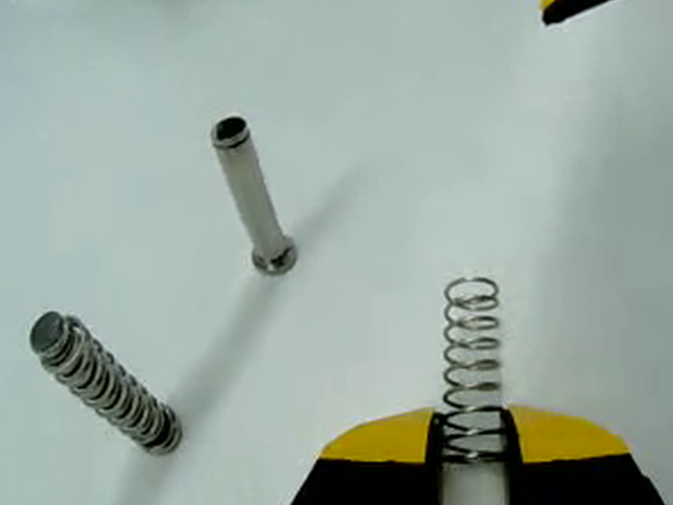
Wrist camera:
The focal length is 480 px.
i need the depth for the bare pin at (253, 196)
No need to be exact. 15 cm
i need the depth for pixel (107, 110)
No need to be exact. 28 cm
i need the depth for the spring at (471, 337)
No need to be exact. 15 cm
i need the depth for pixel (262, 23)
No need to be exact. 33 cm
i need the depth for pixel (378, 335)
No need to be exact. 16 cm
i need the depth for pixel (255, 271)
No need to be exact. 18 cm
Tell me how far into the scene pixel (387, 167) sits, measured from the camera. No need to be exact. 21 cm
